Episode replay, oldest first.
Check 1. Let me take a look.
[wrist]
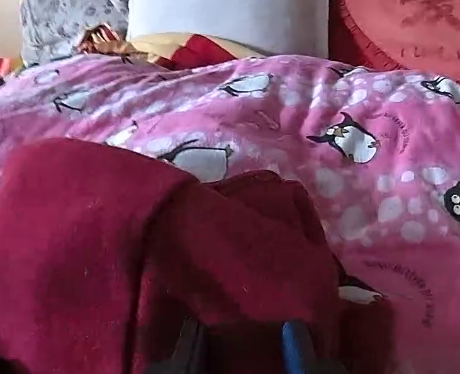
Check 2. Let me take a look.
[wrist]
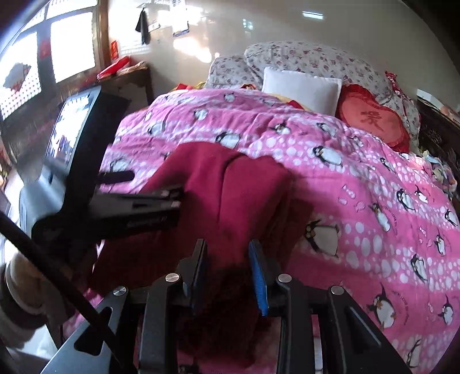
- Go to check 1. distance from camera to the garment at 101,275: 13.4 cm
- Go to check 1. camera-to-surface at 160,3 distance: 64.6 cm
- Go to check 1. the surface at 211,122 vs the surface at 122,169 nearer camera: the surface at 122,169
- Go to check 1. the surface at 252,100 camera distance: 30.7 cm
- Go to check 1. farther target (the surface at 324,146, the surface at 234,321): the surface at 324,146
